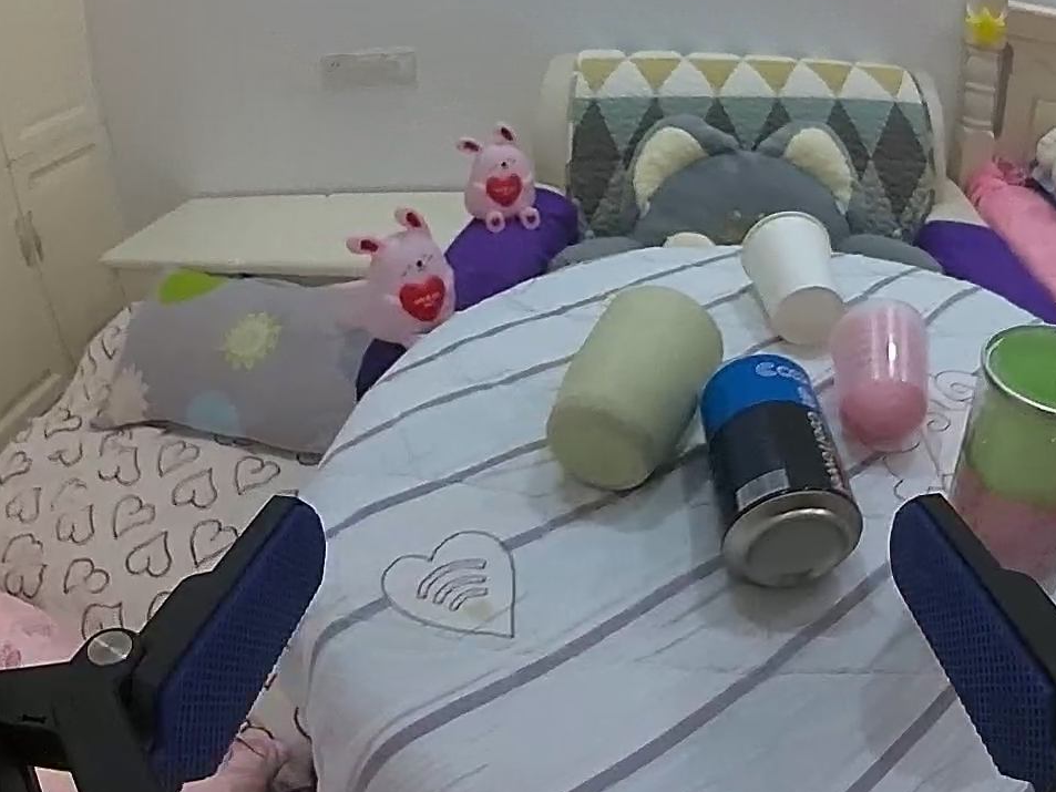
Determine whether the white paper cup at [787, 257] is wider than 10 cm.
No

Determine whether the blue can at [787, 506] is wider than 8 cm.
No

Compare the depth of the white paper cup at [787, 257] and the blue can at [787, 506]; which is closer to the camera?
The blue can

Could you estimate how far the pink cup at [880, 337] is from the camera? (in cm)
37.9 cm

